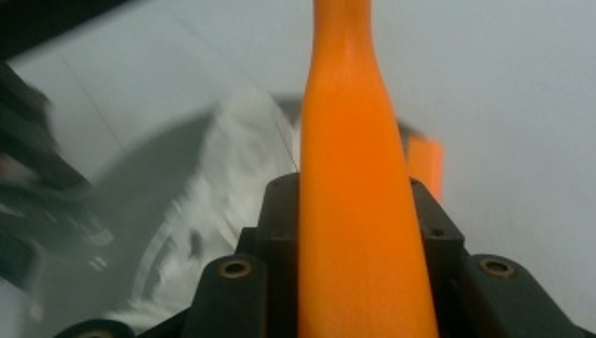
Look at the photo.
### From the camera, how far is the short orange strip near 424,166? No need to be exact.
Approx. 7 inches.

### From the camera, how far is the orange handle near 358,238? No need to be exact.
Approx. 3 inches.

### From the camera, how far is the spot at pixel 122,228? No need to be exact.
Approx. 8 inches.

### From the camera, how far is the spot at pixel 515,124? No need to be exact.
Approx. 8 inches.

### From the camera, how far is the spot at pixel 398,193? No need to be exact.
Approx. 3 inches.

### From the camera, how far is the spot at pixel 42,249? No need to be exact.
Approx. 8 inches.

